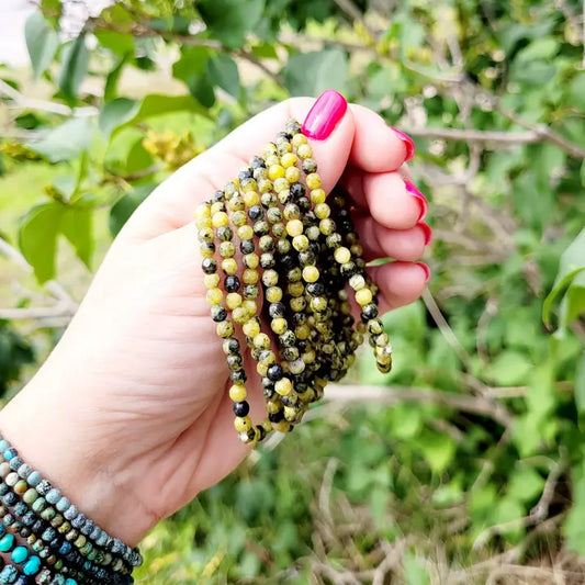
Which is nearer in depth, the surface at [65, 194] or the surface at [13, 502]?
surface at [13, 502]
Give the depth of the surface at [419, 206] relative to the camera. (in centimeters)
38.0
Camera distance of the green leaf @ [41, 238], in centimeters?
42.1
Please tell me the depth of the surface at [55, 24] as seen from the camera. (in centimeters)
40.0
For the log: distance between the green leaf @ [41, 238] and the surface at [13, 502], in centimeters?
12.3
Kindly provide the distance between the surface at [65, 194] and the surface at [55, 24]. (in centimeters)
7.4
